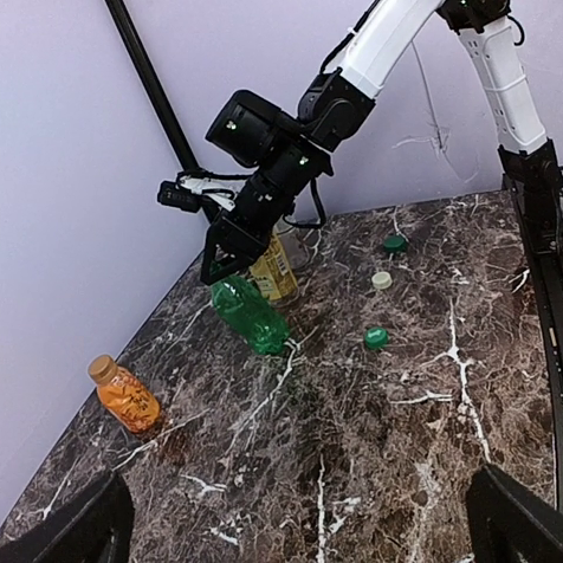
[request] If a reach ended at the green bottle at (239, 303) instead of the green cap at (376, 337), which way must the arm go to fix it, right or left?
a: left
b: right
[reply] b
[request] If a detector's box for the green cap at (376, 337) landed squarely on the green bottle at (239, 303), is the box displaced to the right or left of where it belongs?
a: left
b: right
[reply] a
